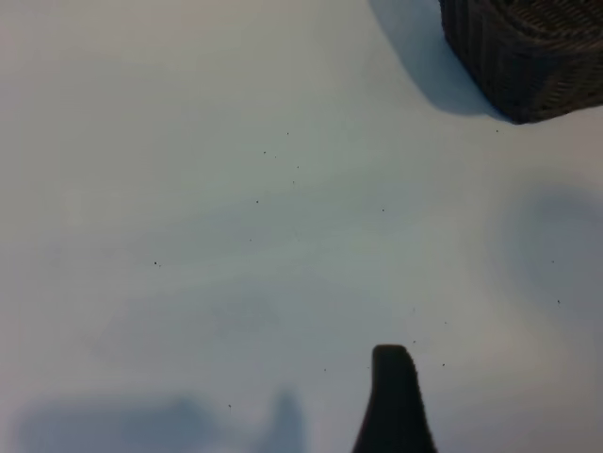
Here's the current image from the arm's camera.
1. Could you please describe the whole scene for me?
The photo looks down on a pale, smooth surface scattered with small dark specks and a few soft shadows. Part of a dark woven basket is in the top right corner. A dark, rounded finger-like shape, probably part of the gripper, rises from the bottom edge.
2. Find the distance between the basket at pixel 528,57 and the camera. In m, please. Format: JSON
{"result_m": 0.312}
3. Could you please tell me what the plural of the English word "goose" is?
Geese
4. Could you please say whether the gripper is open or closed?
I'm afraid that can't be told for sure, as only one dark finger-like part is clearly visible.
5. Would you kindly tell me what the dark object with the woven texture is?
It appears to be a basket, only partly in view.
